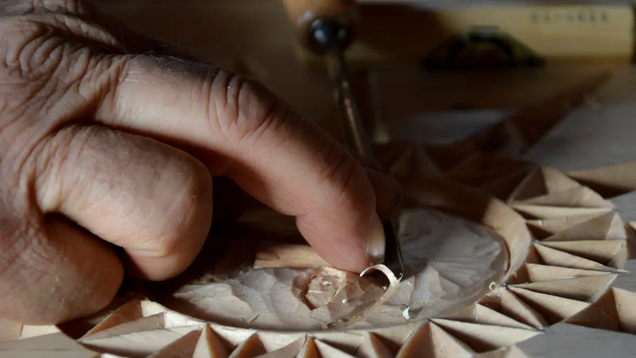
Distance (the metal rod @ (347, 104), the curled wood shaving @ (355, 298)):
10 cm.
nearest pick (the curled wood shaving @ (355, 298), the metal rod @ (347, 104)):
The curled wood shaving.
